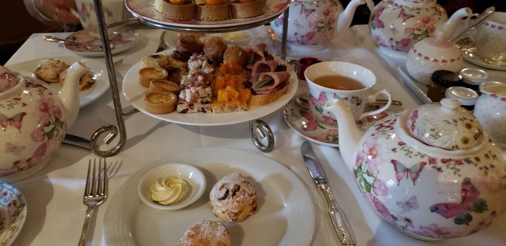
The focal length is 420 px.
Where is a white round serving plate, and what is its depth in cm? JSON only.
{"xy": [203, 117], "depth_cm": 53.6}
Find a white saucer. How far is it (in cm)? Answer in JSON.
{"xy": [317, 129], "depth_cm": 59.1}
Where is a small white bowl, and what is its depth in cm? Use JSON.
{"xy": [177, 172], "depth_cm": 49.8}
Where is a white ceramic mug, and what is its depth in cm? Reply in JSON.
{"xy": [344, 96], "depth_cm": 55.7}
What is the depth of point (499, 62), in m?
0.757
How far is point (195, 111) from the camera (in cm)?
54.7
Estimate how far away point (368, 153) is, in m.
0.428
